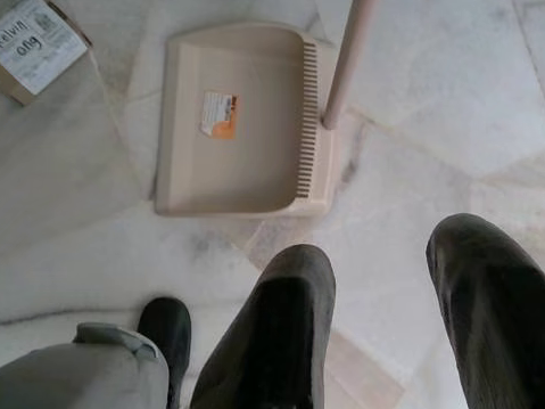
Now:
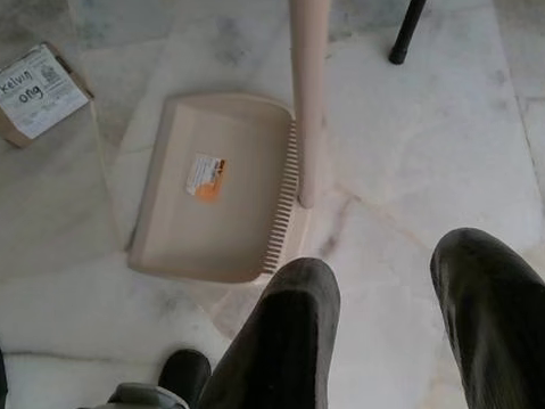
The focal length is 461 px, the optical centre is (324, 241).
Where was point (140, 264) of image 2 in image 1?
[167, 210]
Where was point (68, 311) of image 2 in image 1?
[102, 265]
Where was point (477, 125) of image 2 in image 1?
[478, 37]
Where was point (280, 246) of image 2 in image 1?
[310, 170]
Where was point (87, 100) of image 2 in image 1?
[86, 49]
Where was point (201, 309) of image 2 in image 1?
[235, 247]
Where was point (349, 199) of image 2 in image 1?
[364, 123]
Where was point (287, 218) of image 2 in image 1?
[313, 141]
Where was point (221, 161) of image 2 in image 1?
[232, 97]
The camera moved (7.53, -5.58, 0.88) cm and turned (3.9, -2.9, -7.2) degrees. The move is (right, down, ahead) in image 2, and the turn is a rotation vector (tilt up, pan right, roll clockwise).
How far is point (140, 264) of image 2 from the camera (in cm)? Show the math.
In image 1: (167, 210)
Lens distortion: small
Corrected for the turn = (167, 210) rotated by (-3.9, 2.9, 7.2) degrees = (196, 224)
Shift in x = 196 − 140 = 56 px
Pixels from centre = 196 − 324 = -128 px
Depth = (focal length × move right − pixels from centre × move ahead) / shift = (461 × 7.53 − (-128) × 0.88) / 56 = (3471.33 − (-112.64)) / 56 = 3583.97 / 56 = 64.0 cm
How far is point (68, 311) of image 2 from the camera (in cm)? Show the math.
In image 1: (102, 265)
Lens distortion: small
Corrected for the turn = (102, 265) rotated by (-3.9, 2.9, 7.2) degrees = (126, 270)
Shift in x = 126 − 68 = 58 px
Pixels from centre = 126 − 324 = -198 px
Depth = (focal length × move right − pixels from centre × move ahead) / shift = (461 × 7.53 − (-198) × 0.88) / 58 = (3471.33 − (-174.24)) / 58 = 3645.57 / 58 = 62.9 cm
